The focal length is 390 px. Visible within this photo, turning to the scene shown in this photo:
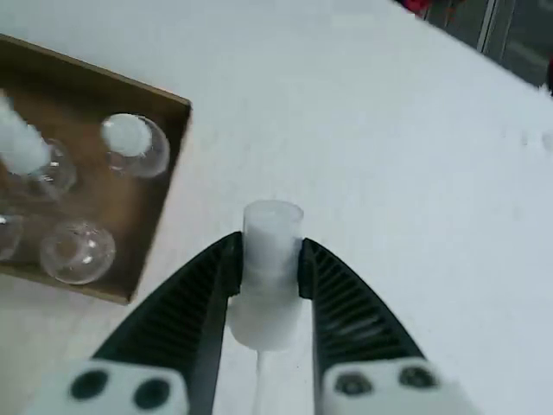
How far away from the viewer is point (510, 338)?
41.6 cm

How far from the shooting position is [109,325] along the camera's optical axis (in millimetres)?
316

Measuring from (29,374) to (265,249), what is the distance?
10.48 inches

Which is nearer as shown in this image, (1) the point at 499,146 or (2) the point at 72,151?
(2) the point at 72,151

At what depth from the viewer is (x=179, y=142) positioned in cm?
35.4

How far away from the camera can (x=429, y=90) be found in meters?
0.465

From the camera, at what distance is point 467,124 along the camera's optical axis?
470 mm

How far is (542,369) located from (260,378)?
1.015ft

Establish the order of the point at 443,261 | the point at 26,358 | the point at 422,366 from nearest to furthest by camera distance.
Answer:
the point at 422,366 → the point at 26,358 → the point at 443,261

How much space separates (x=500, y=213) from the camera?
0.452m

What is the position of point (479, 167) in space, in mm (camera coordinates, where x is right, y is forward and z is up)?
(243, 460, 42)

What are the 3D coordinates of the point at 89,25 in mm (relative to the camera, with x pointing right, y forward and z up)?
(-170, 367, 165)

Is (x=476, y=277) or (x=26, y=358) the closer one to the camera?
(x=26, y=358)

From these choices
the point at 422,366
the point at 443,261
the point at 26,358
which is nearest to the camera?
the point at 422,366

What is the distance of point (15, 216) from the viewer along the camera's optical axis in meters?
0.311

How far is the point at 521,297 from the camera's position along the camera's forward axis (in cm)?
43.2

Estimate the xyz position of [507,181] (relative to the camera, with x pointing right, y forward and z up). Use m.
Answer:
(0.279, 0.466, 0.026)

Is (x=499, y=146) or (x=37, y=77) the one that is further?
(x=499, y=146)

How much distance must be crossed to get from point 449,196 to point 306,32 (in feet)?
0.795

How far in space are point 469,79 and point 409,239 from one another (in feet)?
0.747

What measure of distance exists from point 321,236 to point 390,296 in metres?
0.092

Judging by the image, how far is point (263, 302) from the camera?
0.145m

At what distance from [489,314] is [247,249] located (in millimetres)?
380
